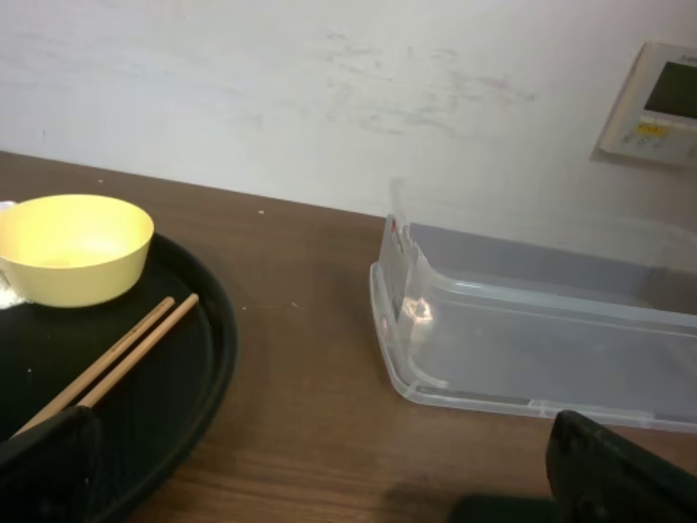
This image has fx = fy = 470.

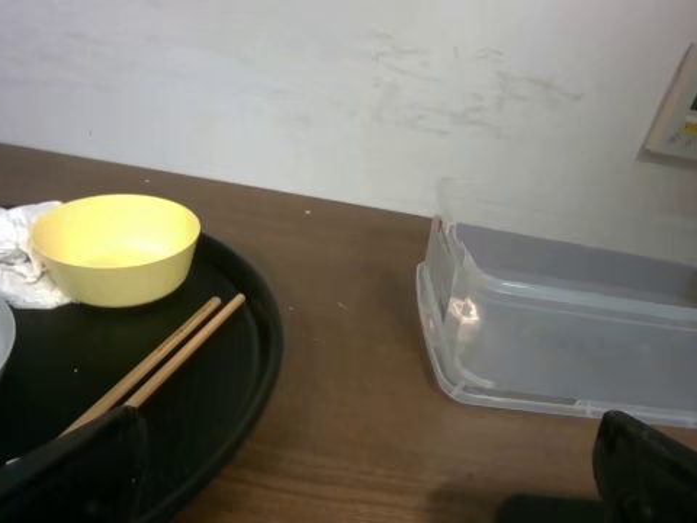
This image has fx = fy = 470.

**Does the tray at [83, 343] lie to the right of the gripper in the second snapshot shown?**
no

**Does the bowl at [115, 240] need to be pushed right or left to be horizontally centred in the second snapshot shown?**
right

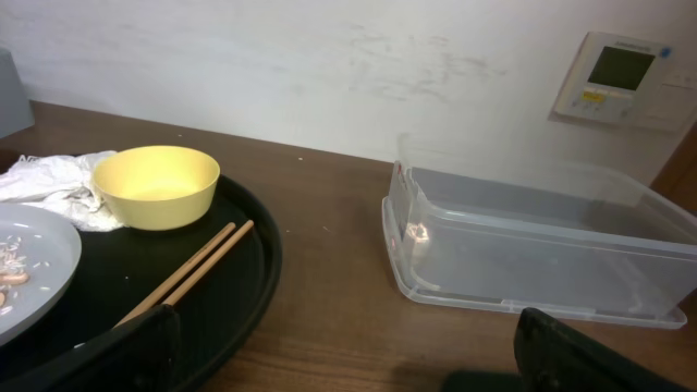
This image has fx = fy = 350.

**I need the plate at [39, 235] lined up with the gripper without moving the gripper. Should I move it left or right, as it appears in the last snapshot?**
right

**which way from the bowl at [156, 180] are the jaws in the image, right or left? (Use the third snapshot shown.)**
right

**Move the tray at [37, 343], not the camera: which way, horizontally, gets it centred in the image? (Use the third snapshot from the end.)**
right

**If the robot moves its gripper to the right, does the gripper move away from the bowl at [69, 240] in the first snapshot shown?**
yes

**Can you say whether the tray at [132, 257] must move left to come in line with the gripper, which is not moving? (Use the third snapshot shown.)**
no

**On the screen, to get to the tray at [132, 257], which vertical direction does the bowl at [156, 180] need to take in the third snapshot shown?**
down

